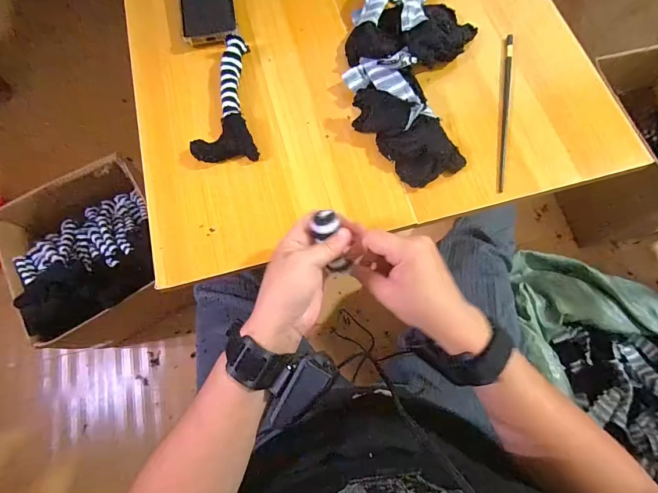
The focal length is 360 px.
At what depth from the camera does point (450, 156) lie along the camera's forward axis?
419 mm

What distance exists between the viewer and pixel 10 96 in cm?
98.9

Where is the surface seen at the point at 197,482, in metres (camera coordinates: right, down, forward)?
(-0.110, 0.197, 0.297)

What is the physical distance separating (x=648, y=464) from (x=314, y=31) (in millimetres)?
946

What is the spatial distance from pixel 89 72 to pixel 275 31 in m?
1.03

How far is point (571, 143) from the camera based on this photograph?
0.43 meters

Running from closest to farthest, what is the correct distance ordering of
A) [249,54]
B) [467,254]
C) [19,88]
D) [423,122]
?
[423,122] → [249,54] → [467,254] → [19,88]

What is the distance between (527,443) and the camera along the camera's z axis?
31.1 centimetres

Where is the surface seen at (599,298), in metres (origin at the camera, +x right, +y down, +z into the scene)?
(0.561, 0.108, 0.737)

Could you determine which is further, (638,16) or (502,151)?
(638,16)

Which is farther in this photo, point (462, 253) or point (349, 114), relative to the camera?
point (462, 253)

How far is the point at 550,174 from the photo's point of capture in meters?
0.42

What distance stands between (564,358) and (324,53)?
2.364ft

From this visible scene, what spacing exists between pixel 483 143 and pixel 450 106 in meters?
0.07

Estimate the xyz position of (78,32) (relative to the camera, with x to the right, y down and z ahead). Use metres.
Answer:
(-0.790, -0.674, 1.123)

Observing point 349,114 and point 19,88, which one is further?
point 19,88

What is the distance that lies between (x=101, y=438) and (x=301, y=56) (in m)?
0.89

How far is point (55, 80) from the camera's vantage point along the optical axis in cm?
108.8

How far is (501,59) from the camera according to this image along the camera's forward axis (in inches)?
18.28

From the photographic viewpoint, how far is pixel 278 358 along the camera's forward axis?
0.987 feet

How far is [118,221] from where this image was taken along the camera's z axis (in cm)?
69.1

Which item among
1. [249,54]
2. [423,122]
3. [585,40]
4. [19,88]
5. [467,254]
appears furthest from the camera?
[585,40]

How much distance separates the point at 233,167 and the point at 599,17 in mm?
1362
